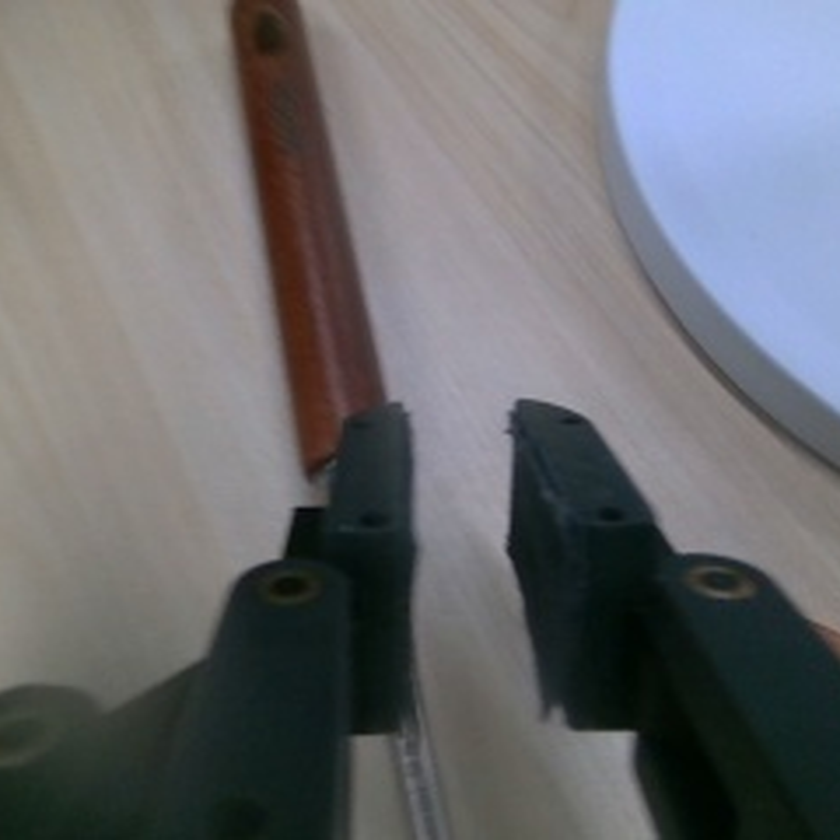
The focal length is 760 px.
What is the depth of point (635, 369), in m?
0.146
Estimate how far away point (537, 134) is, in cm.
17.0
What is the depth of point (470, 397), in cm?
14.6
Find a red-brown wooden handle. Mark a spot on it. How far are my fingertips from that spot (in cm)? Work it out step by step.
Where the fingertips would meet: at (453, 476), depth ~ 11.2 cm
Red-brown wooden handle: at (309, 250), depth ~ 14.4 cm
Ahead = object depth - fingertip depth = 14.4 - 11.2 = 3.2 cm
Right of the fingertips ~ -2.5 cm
Down from the fingertips ~ -4.0 cm
Total distance = sqrt(ahead**2 + right**2 + down**2) = sqrt(3.2**2 + (-2.5)**2 + (-4.0)**2) = 5.7 cm
